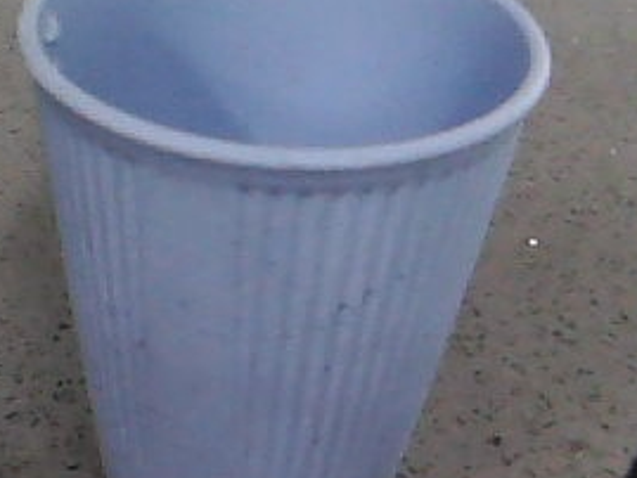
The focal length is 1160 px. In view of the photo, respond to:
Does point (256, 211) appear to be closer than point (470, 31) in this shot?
Yes

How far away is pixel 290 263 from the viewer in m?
0.158

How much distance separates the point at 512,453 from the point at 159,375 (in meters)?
0.114

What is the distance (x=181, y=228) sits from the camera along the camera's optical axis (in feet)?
0.497

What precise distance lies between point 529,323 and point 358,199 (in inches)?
6.08

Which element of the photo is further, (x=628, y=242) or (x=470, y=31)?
(x=628, y=242)

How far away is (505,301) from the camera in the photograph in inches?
12.06

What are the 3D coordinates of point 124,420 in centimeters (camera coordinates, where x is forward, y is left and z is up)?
(19.2, 3.2, -3.0)

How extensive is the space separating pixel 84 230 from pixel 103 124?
0.024m

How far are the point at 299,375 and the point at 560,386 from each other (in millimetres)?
123

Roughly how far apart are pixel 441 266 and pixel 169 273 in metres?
0.042

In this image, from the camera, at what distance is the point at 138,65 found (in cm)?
21.3

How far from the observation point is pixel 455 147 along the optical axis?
6.13 inches

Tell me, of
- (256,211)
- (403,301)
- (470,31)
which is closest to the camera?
(256,211)

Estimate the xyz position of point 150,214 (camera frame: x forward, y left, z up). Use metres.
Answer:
(0.153, 0.022, 0.003)

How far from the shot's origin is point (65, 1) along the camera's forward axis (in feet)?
0.633

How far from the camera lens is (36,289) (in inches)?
11.38

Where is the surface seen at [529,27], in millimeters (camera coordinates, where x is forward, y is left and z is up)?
(183, -32, 33)

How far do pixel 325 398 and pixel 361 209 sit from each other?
0.129 feet

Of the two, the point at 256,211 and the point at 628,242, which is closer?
the point at 256,211

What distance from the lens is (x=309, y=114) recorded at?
0.217 m

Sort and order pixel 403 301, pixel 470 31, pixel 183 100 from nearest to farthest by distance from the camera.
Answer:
1. pixel 403 301
2. pixel 470 31
3. pixel 183 100

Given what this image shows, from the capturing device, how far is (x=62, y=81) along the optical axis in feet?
0.524
